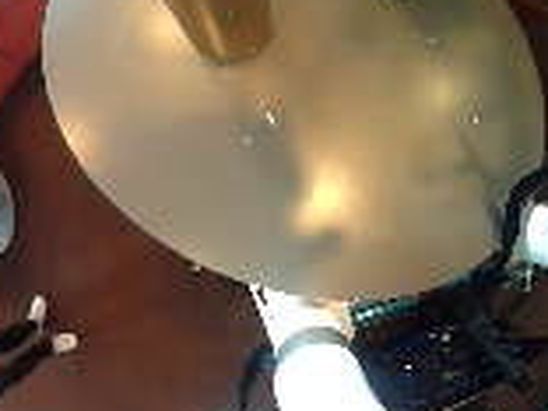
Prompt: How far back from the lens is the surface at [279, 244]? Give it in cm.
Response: 33.8 centimetres

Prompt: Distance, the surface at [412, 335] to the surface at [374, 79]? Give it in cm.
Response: 39.1 centimetres

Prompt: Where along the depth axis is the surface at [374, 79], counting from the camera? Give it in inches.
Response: 13.2 inches

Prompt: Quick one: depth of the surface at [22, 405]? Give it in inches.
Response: 41.3 inches

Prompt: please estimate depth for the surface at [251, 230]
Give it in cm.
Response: 33.6 centimetres

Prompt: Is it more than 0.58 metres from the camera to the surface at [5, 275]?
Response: yes

